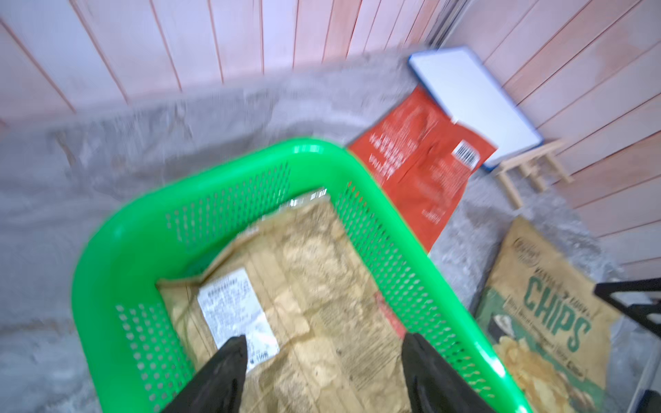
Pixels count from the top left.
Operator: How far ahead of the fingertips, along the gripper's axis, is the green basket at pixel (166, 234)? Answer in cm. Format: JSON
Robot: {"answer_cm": 12}
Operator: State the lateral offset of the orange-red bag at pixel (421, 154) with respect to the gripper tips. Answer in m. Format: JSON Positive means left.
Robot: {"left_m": -0.17}
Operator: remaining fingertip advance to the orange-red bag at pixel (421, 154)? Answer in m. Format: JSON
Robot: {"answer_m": 0.35}
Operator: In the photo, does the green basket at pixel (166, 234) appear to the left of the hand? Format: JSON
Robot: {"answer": true}
